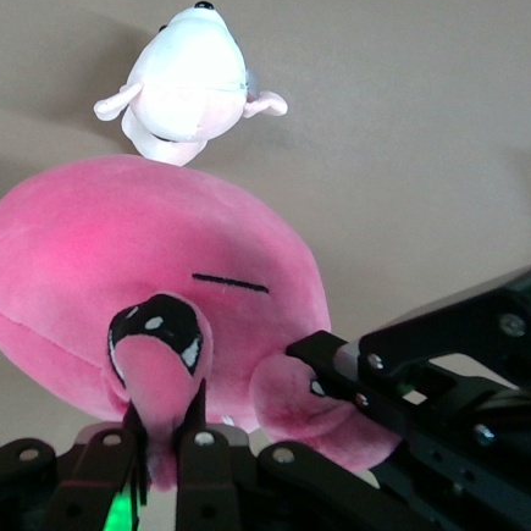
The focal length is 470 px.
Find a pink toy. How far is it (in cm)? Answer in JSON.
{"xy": [134, 277], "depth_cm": 18.0}
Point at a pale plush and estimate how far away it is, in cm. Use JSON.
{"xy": [186, 92], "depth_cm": 37.1}
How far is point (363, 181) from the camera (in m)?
0.61
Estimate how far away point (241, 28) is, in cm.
52.5
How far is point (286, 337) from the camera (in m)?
0.19
